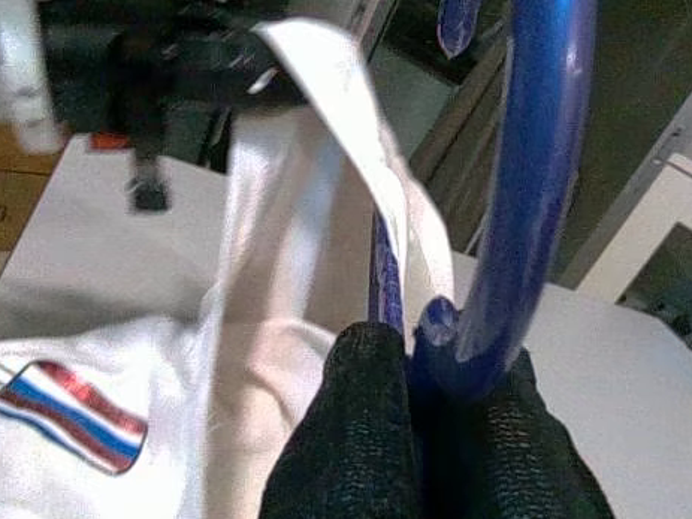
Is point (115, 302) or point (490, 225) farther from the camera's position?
point (115, 302)

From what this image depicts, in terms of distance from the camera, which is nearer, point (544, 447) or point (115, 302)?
point (544, 447)

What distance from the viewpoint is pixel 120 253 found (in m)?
0.362

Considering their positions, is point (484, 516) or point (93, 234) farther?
point (93, 234)

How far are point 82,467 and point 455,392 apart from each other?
182mm

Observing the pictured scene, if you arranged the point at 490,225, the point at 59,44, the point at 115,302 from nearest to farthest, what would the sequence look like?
the point at 490,225
the point at 59,44
the point at 115,302

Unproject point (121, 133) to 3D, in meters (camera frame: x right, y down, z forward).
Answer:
(-0.084, -0.047, 0.228)

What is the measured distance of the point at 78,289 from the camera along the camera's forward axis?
31.5 cm

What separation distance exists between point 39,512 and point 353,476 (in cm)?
17.1

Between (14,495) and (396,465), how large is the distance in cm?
17.7

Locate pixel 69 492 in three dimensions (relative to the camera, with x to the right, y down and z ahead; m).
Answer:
(-0.091, 0.077, 0.197)

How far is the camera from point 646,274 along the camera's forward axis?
931mm

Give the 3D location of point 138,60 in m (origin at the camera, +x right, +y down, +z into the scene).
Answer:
(-0.070, -0.067, 0.207)

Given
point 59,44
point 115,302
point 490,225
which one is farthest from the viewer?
point 115,302

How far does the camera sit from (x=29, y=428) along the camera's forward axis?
211 mm

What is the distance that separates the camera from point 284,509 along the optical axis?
2.42 inches

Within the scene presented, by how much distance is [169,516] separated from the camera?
0.709ft

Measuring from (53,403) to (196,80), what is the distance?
5.10 inches

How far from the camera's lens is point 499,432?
0.209 ft

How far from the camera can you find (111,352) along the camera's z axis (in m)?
0.256

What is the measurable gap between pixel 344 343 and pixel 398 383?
0.040 feet

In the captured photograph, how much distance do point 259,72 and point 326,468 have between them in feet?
0.561

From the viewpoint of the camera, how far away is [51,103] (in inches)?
8.25
